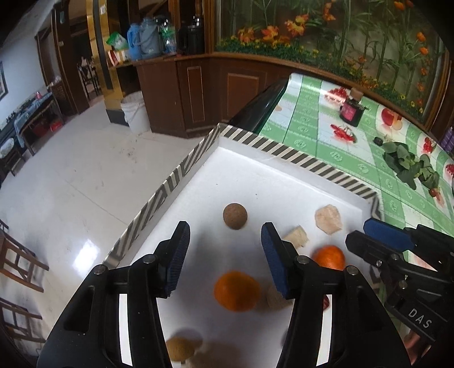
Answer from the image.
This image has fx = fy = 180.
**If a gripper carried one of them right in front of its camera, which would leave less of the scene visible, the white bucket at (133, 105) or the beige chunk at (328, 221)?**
The white bucket

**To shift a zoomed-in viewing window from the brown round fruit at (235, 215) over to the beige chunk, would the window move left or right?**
Right

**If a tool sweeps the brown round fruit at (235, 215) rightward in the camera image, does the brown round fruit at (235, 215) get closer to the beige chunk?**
Yes

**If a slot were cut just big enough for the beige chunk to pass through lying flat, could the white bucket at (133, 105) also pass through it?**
No

